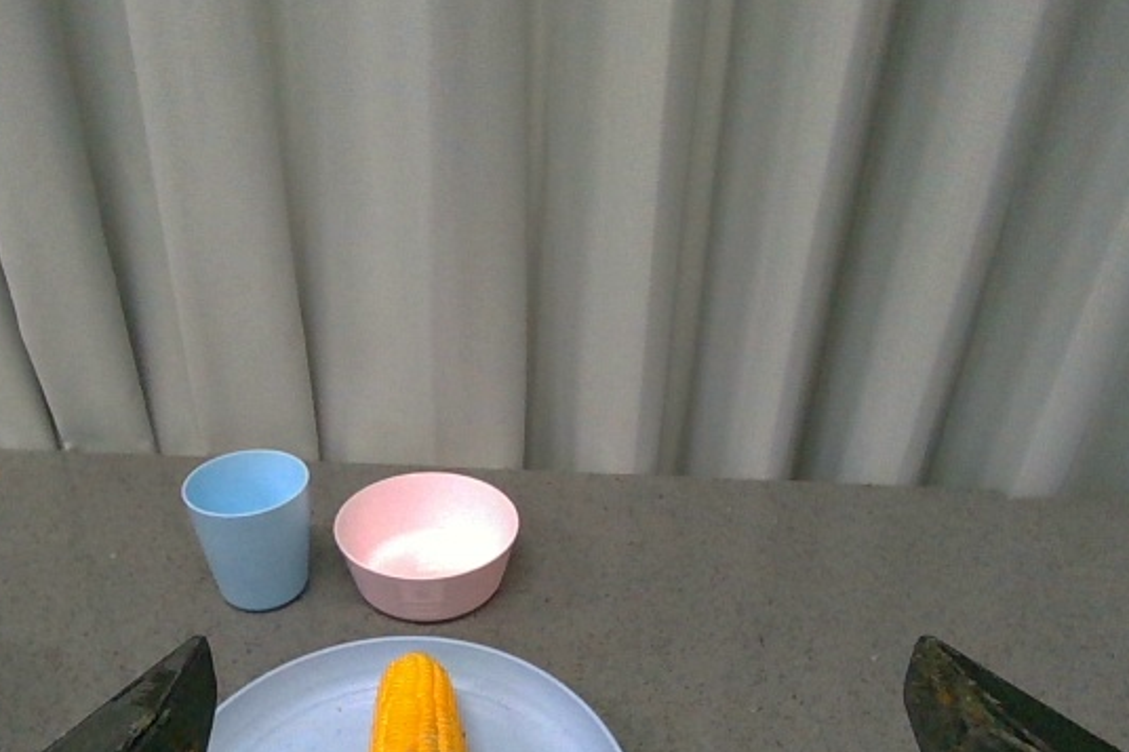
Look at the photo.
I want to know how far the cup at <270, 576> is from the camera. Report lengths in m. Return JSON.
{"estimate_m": 0.530}
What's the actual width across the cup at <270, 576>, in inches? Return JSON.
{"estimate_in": 2.7}
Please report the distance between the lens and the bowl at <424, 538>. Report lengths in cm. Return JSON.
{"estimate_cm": 60.6}
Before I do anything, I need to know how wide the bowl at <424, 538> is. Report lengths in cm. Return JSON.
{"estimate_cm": 11.4}
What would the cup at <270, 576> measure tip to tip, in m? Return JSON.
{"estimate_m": 0.105}
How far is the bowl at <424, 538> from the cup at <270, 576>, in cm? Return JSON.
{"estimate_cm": 12.1}
